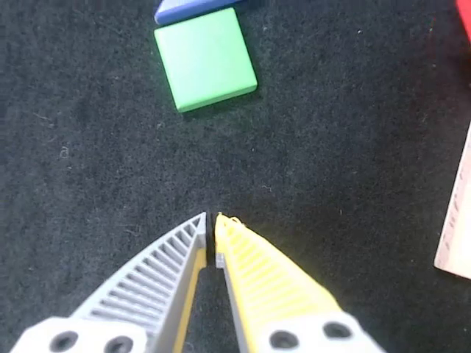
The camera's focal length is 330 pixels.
Would you mind estimating how wide the green square is? (in m) Just the number. Answer: 0.038
distance camera the green square
(in m) Just the number. Answer: 0.152
